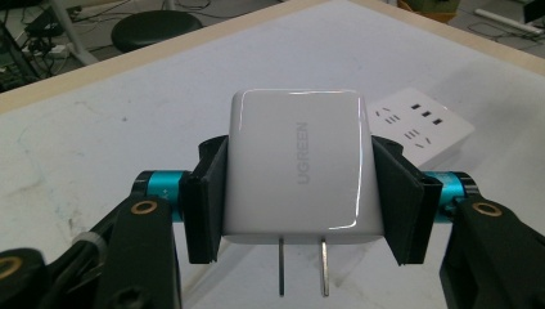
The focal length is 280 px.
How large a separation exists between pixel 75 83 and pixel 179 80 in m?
0.132

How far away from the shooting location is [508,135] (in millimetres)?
328

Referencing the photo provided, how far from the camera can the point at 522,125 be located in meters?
0.342

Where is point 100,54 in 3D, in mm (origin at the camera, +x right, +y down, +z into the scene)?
(-1037, -602, 1670)

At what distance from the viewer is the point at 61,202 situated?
0.237 m

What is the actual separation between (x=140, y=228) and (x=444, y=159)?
30.4 centimetres

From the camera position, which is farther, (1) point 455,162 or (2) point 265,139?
(1) point 455,162

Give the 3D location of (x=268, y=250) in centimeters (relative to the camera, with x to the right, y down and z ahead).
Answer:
(-0.4, 7.5, 22.0)

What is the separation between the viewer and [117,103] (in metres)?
0.330

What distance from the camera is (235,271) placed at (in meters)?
0.207

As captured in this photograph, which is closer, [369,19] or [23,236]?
[23,236]

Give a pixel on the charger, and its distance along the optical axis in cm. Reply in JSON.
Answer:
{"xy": [298, 174], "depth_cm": 9.3}

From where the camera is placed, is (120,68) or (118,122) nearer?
(118,122)

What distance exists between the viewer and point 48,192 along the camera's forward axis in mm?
244

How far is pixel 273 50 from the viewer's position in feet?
1.424

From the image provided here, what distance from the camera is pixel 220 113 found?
326 mm

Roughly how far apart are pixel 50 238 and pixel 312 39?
43.4 centimetres

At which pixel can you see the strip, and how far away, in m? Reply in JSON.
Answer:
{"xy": [419, 122], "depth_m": 0.289}

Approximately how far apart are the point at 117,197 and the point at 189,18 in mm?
934
